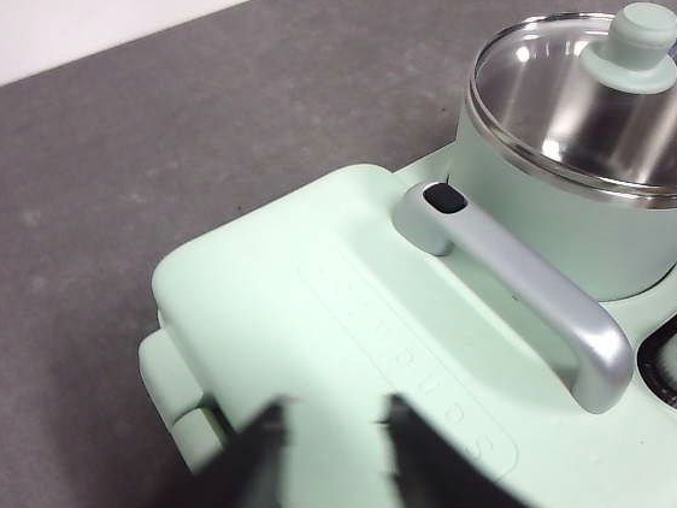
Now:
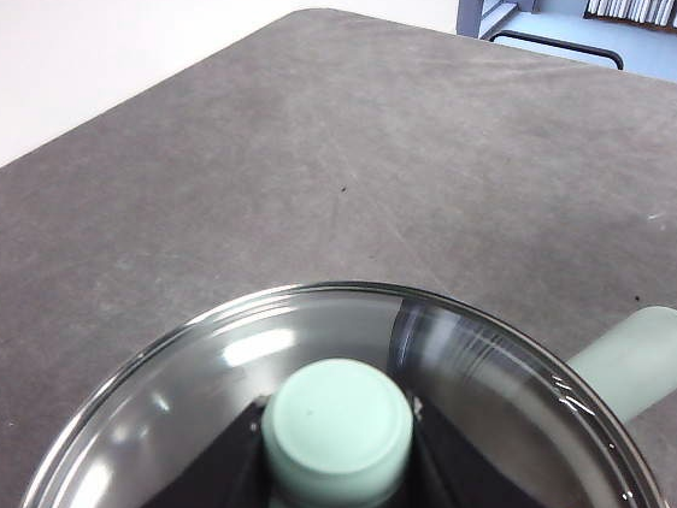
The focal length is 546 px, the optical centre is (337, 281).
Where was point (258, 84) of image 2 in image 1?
out of view
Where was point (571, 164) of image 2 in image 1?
out of view
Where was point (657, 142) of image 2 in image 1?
out of view
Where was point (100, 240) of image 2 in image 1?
[407, 29]
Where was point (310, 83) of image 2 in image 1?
out of view
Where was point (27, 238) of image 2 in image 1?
[358, 18]
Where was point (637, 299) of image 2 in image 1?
out of view
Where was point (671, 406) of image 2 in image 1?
out of view
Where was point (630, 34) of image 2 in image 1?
out of view
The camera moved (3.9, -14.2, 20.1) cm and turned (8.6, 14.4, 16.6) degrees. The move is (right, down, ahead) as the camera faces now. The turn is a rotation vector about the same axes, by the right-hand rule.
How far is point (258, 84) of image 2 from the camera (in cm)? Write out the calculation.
In image 1: out of view, so can't triangulate
Estimated depth ≈ 62.2 cm
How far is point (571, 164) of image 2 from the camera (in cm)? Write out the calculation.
In image 1: out of view, so can't triangulate
Estimated depth ≈ 50.4 cm
